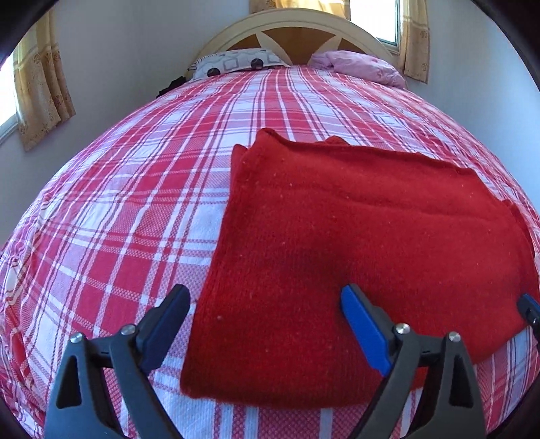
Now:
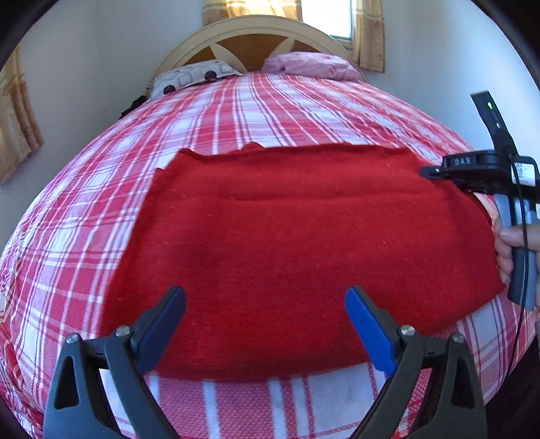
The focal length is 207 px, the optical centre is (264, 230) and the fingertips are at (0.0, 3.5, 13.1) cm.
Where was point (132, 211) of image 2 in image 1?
[199, 192]
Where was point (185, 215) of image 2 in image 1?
[300, 210]
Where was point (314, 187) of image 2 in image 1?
[415, 198]
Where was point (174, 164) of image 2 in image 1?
[260, 144]
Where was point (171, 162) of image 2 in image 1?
[256, 141]
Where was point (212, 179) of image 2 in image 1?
[314, 169]
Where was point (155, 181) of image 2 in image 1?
[245, 160]
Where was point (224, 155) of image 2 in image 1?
[312, 144]
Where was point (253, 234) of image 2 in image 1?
[380, 244]
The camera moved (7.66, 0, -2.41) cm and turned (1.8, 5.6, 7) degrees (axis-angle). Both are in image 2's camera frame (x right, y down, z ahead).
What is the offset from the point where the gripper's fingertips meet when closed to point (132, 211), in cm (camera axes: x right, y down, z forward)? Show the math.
In image 1: (199, 192)
Lens distortion: too large to triangulate
Depth: about 22.3 cm
Right of the camera: about -16.7 cm
Down from the camera: about -2.5 cm
Offset = (right, down, depth) - fingertips = (-16.7, -2.5, 22.3) - (0.0, 3.5, 13.1) = (-16.7, -6.0, 9.2) cm
Is that point where the fingertips would close? no
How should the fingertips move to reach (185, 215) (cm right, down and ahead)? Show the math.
In image 1: (300, 210)
Lens distortion: small
With the camera's turn undone = (300, 210) rotated by (-1.8, -5.6, -7) degrees = (277, 214)
Parallax in x = 277 - 185 = 92 px
Pixels from centre = 277 - 264 = 13 px
Depth = (focal length * move right - pixels from centre * move ahead) / parallax = (207 * 7.66 - 13 * (-2.41)) / 92 = (1585.62 - (-31.33)) / 92 = 1616.95 / 92 = 17.6 cm
Right of the camera: about -7.1 cm
Down from the camera: about -1.3 cm
Offset = (right, down, depth) - fingertips = (-7.1, -1.3, 17.6) - (0.0, 3.5, 13.1) = (-7.1, -4.8, 4.5) cm
Is that point where the fingertips would close? no
